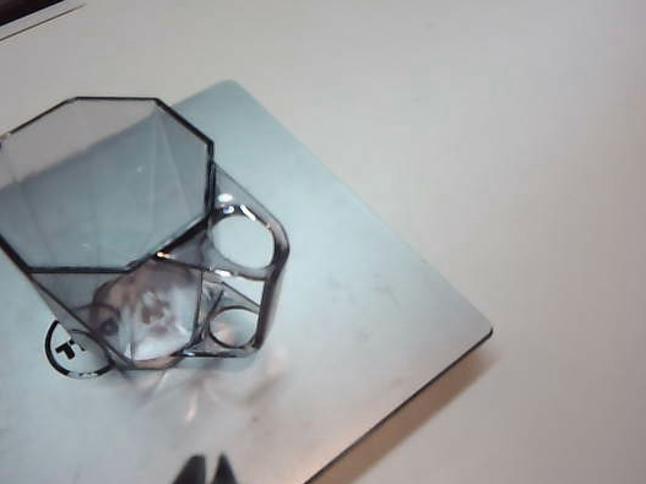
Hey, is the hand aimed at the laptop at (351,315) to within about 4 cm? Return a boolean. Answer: False
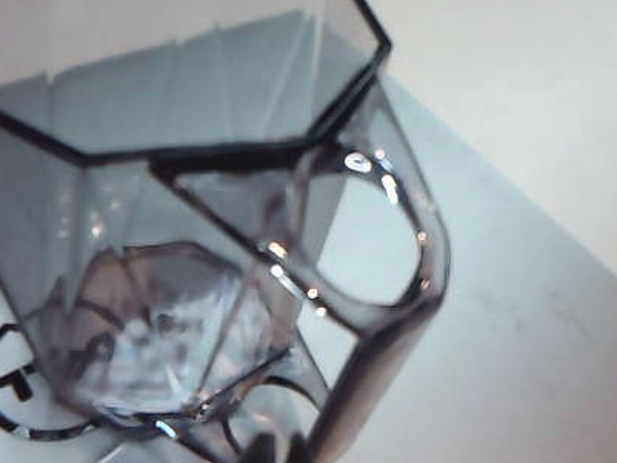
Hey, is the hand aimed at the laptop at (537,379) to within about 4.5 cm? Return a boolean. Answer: False
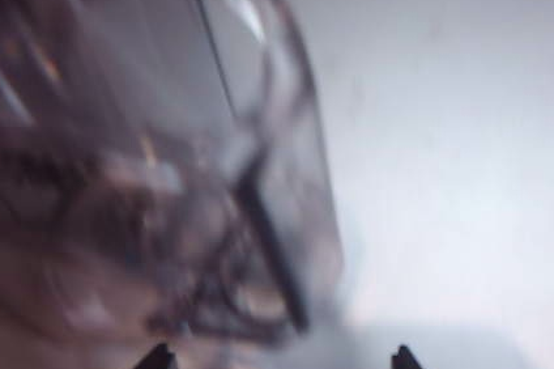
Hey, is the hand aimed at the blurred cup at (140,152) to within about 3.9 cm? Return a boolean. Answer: False
